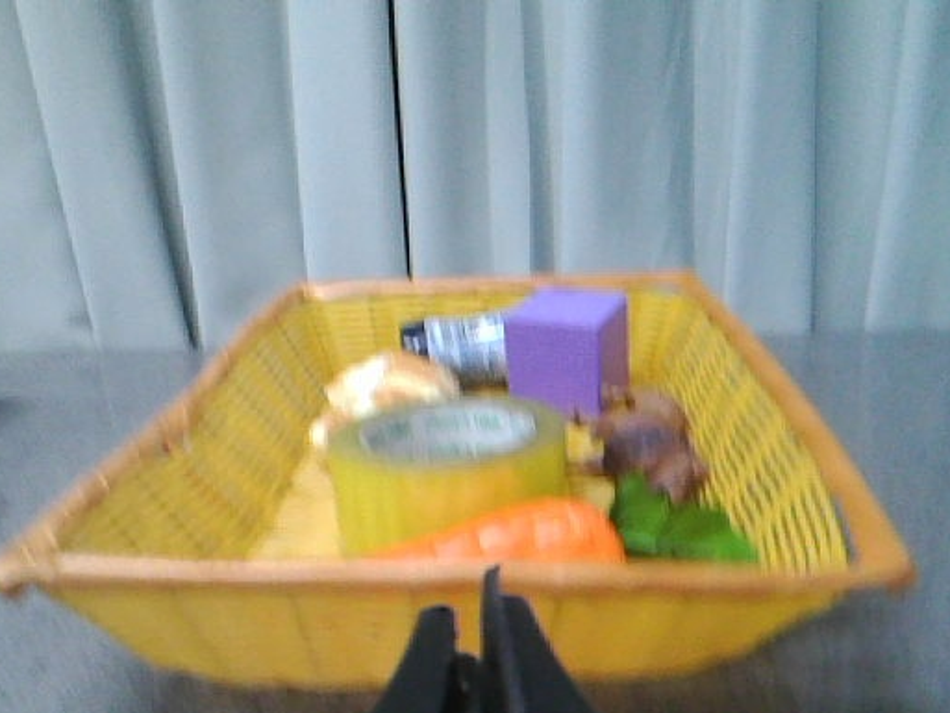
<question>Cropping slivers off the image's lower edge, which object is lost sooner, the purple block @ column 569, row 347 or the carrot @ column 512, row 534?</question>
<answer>the carrot</answer>
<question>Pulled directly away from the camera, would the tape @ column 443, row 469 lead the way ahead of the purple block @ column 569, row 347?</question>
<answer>no</answer>
